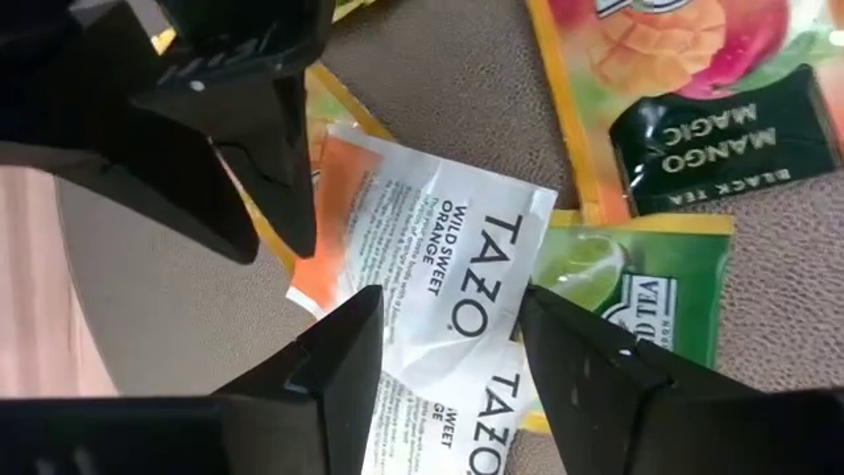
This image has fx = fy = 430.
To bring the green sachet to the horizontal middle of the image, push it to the left.
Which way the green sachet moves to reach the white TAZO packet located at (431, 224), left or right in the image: left.
